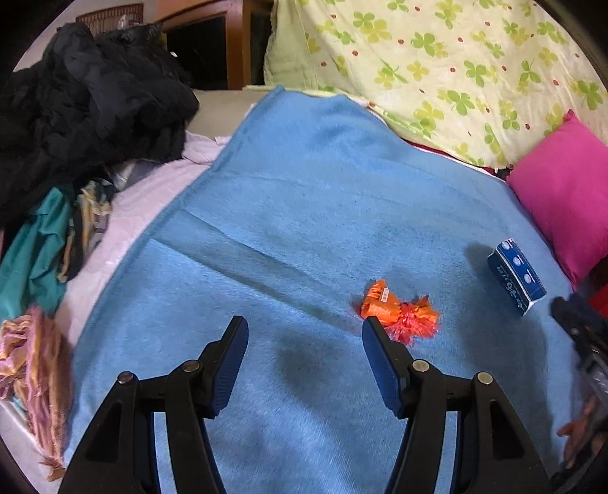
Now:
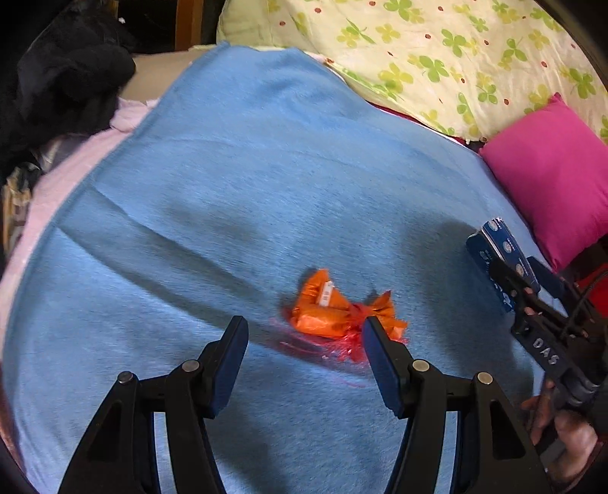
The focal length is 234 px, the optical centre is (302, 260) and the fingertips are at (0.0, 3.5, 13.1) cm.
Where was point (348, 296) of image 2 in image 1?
[399, 298]
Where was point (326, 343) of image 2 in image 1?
[384, 330]
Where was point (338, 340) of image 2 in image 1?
[394, 324]
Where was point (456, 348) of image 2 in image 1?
[479, 343]
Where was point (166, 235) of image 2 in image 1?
[264, 251]
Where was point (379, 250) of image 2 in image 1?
[419, 268]
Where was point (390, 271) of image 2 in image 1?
[428, 283]
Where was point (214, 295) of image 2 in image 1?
[308, 294]
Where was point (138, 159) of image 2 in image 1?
[223, 190]
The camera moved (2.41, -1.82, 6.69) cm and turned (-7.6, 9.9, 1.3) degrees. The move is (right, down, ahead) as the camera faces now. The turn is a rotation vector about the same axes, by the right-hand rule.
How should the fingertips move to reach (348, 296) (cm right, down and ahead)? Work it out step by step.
Match in image 1: (399, 298)
Lens distortion: too large to triangulate
Depth ≈ 15.5 cm
Right of the camera = (x - centre x) · depth / focal length = (348 - 302) · 15.5 / 234 = 3.0 cm
Down from the camera = (y - centre y) · depth / focal length = (296 - 260) · 15.5 / 234 = 2.4 cm
Offset = (right, down, depth) - fingertips = (3.0, 2.4, 15.5) - (0.0, 3.5, 13.1) = (3.0, -1.1, 2.4) cm
If I closed now, would that point be between the fingertips? no
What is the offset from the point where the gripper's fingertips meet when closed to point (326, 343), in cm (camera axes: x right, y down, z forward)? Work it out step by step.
Match in image 1: (384, 330)
Lens distortion: small
Without the rotation = (384, 330) rotated by (7.6, -9.9, -1.3) degrees = (340, 294)
Parallax in y = 294 - 343 = -49 px
Pixels from centre = 294 - 260 = 34 px
Depth = (focal length · move down - pixels from centre · move ahead) / parallax = (234 · (-1.82) - 34 · 6.69) / (-49) = (-425.88 - 227.46) / (-49) = -653.34 / (-49) = 13.3 cm
Right of the camera ≈ 1.4 cm
Down from the camera ≈ 5.0 cm
Offset = (right, down, depth) - fingertips = (1.4, 5.0, 13.3) - (0.0, 3.5, 13.1) = (1.4, 1.5, 0.2) cm
If I closed now, would that point be between the fingertips? maybe
